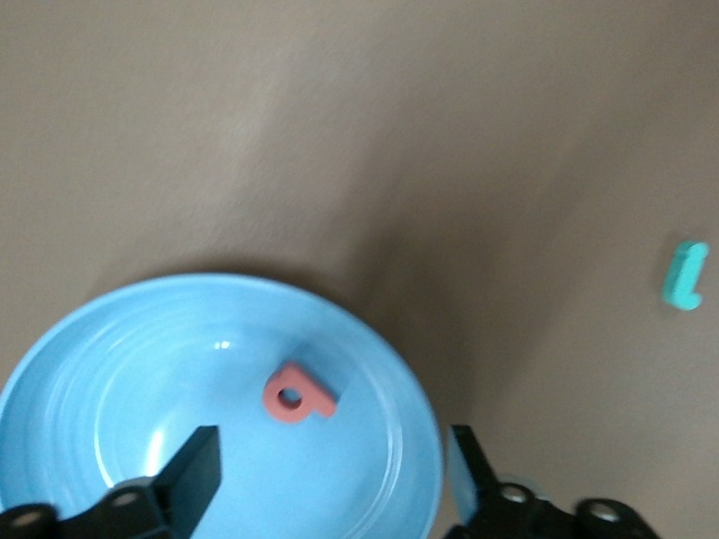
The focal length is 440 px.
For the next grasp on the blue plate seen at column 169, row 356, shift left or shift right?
left
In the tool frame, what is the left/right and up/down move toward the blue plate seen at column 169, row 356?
Left: 7.9 cm, up: 2.1 cm
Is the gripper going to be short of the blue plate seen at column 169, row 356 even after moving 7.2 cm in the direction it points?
No
